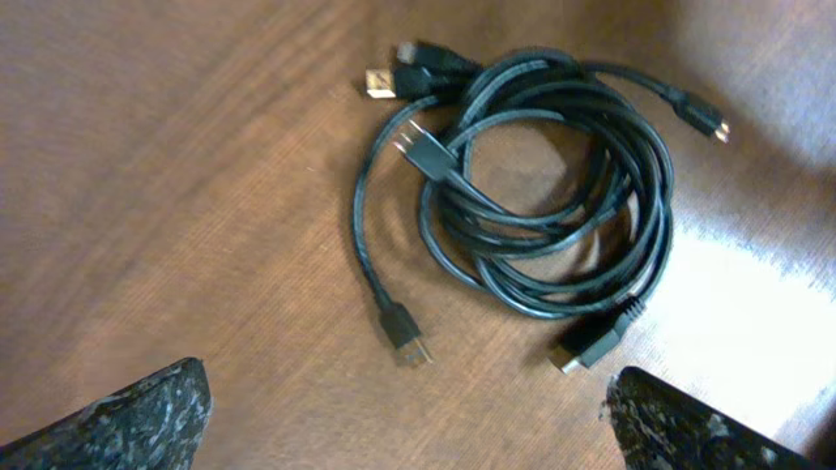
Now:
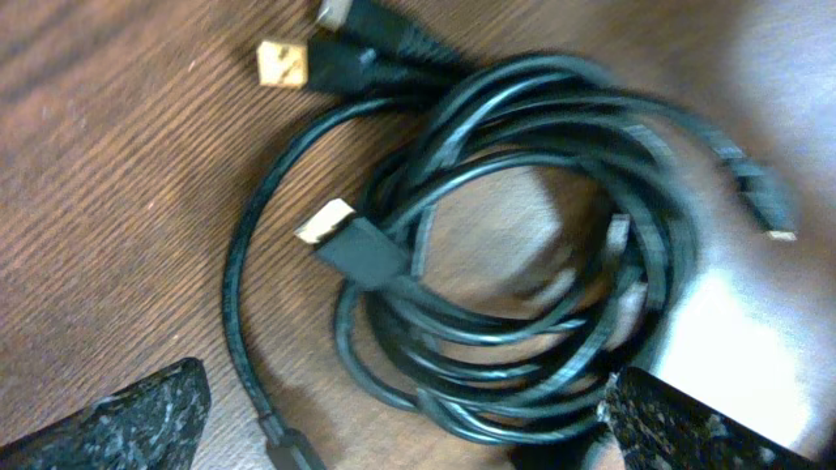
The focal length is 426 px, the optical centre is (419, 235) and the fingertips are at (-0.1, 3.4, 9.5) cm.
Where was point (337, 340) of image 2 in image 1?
[421, 224]
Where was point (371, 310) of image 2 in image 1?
[441, 208]
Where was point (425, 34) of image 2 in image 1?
[456, 57]
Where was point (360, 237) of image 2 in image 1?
[428, 144]
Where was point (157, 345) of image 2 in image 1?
[311, 251]
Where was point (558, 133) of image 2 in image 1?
[547, 98]
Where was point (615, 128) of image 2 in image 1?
[585, 88]
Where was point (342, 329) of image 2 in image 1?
[424, 214]
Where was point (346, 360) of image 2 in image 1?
[428, 240]
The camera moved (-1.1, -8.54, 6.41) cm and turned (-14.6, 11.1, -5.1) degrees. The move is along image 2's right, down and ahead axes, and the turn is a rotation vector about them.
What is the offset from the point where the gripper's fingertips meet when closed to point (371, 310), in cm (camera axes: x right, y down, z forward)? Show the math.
Match in image 1: (441, 208)
Lens distortion: small
Corrected for the turn = (441, 208) rotated by (14.6, -11.1, 5.1) degrees = (364, 92)
Disparity in y = 92 - 310 = -218 px
Pixels from centre = 92 - 235 = -143 px
Depth = (focal length · move down - pixels from centre · move ahead) / disparity = (426 · (-8.54) - (-143) · 6.41) / (-218) = (-3638.04 - (-916.63)) / (-218) = -2721.41 / (-218) = 12.5 cm
Right of the camera = (x - centre x) · depth / focal length = (371 - 419) · 12.5 / 426 = -1.4 cm
Down from the camera = (y - centre y) · depth / focal length = (310 - 235) · 12.5 / 426 = 2.2 cm
From the fingertips = (right, down, depth) - fingertips = (-1.4, 2.2, 12.5) - (-0.1, 3.4, 9.5) = (-1.3, -1.2, 3.0) cm
Between the fingers? no
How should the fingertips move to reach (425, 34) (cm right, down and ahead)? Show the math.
Match in image 1: (456, 57)
Lens distortion: small
Corrected for the turn = (456, 57) rotated by (14.6, -11.1, 5.1) degrees = (396, -88)
Disparity in y = -88 - 34 = -122 px
Pixels from centre = -88 - 235 = -323 px
Depth = (focal length · move down - pixels from centre · move ahead) / disparity = (426 · (-8.54) - (-323) · 6.41) / (-122) = (-3638.04 - (-2070.43)) / (-122) = -1567.61 / (-122) = 12.8 cm
Right of the camera = (x - centre x) · depth / focal length = (425 - 419) · 12.8 / 426 = 0.2 cm
Down from the camera = (y - centre y) · depth / focal length = (34 - 235) · 12.8 / 426 = -6.0 cm
From the fingertips = (right, down, depth) - fingertips = (0.2, -6.0, 12.8) - (-0.1, 3.4, 9.5) = (0.3, -9.4, 3.3) cm
Between the fingers? no
